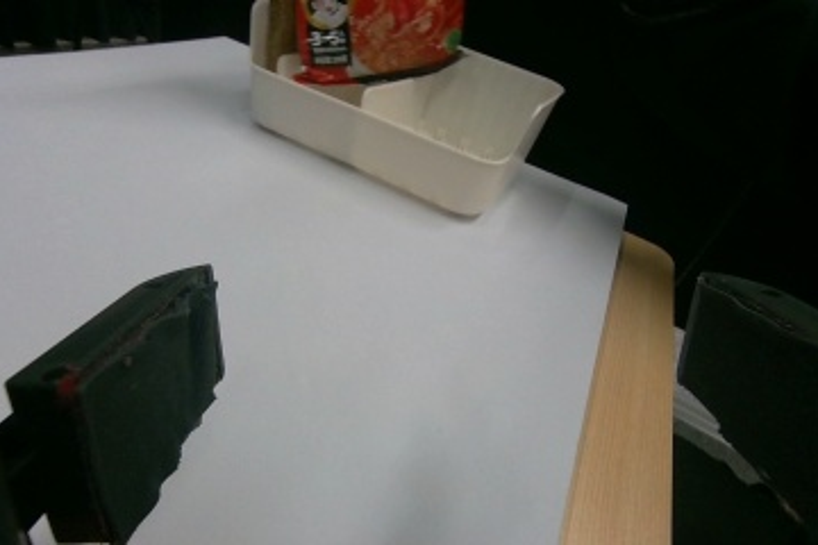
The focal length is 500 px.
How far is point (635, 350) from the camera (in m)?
0.334
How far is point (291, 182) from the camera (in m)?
0.353
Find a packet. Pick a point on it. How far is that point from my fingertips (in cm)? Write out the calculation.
Where the fingertips would meet: at (446, 305), depth: about 11.4 cm
Packet: at (369, 39), depth: about 37.7 cm
Ahead = object depth - fingertip depth = 37.7 - 11.4 = 26.3 cm
Right of the fingertips: about -3.7 cm
Down from the fingertips: about -18.7 cm
Distance = sqrt(ahead^2 + right^2 + down^2) = sqrt(26.3^2 + (-3.7)^2 + (-18.7)^2) = 32.5 cm
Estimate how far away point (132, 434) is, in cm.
6.4
